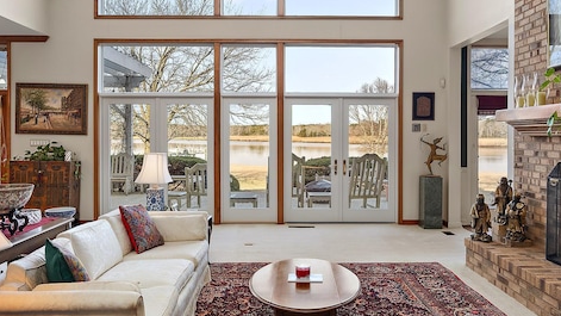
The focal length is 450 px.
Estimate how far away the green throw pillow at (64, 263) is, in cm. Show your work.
Endpoints: (46, 274), (88, 274)
Real size ≈ 23.3 cm
Size in pixels = 88 − 46 = 42 px
Distance = focal length × real size ÷ size in pixels = 450 × 23.3 ÷ 42 = 249.6 cm
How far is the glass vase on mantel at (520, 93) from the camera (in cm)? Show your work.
Endpoints: (519, 75), (519, 108)
Real size ≈ 31.6 cm
Size in pixels = 108 − 75 = 33 px
Distance = focal length × real size ÷ size in pixels = 450 × 31.6 ÷ 33 = 430.9 cm
